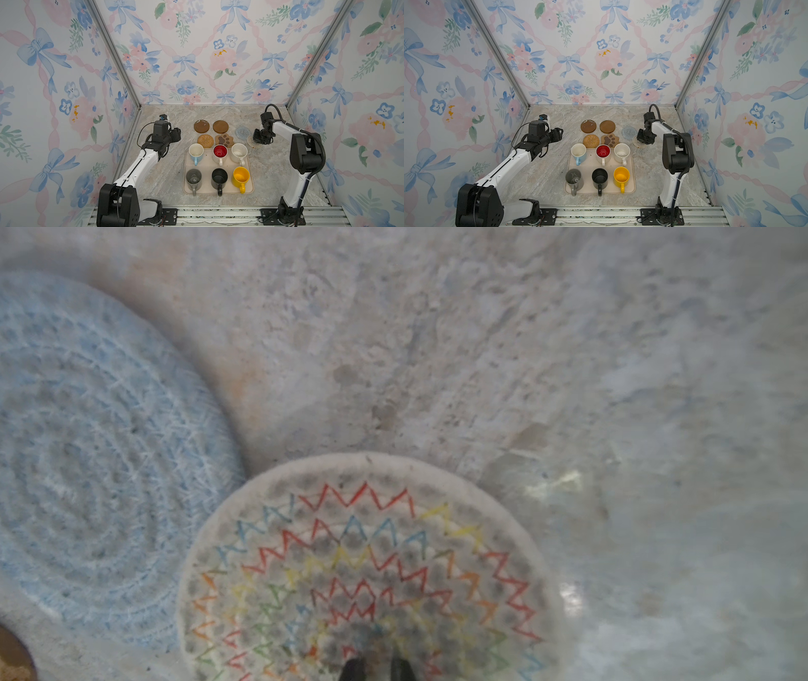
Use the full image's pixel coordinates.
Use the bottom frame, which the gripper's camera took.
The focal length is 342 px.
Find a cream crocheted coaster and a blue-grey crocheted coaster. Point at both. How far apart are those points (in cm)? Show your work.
Cream crocheted coaster: pixel (369, 569), depth ~ 9.1 cm
Blue-grey crocheted coaster: pixel (72, 453), depth ~ 9.7 cm
Gap in the image plane ~ 8.9 cm
Depth gap = 9.7 - 9.1 = 0.6 cm
Distance = sqrt(gap in the image plane**2 + depth gap**2) = sqrt(8.9**2 + 0.6**2) = 8.9 cm
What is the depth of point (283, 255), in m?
0.08
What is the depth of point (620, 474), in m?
0.08
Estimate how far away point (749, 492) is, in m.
0.07
